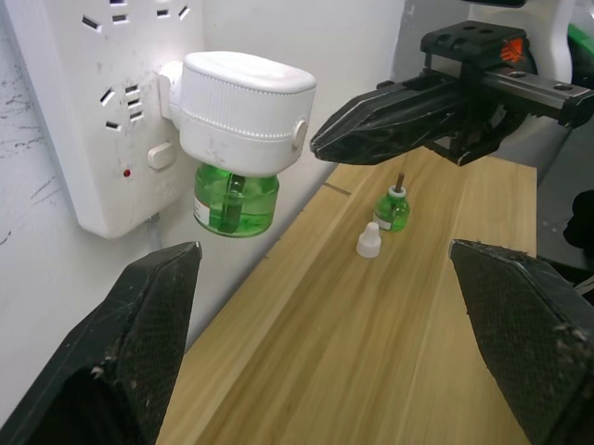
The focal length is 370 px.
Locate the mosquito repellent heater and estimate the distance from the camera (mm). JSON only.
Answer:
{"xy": [247, 102], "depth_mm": 137}

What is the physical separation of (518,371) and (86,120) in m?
0.163

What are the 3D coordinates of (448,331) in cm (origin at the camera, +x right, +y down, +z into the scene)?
(15.1, 10.8, 35.6)

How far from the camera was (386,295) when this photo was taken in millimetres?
392

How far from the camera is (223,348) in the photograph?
339mm

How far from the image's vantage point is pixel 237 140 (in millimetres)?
145

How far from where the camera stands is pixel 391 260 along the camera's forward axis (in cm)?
42.9

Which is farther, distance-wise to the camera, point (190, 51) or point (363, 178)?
point (363, 178)

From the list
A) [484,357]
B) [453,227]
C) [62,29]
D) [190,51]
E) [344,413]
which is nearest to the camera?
[484,357]

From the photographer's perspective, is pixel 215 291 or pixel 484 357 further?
pixel 215 291

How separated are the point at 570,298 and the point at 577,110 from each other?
0.098 meters

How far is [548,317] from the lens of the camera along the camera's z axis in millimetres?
65

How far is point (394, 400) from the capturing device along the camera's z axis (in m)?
0.303

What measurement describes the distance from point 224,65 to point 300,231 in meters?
0.331

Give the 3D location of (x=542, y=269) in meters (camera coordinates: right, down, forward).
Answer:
(0.052, 0.010, 0.076)

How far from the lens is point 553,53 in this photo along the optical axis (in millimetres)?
155

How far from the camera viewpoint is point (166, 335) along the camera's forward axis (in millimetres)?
74

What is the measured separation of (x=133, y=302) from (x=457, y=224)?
0.476m
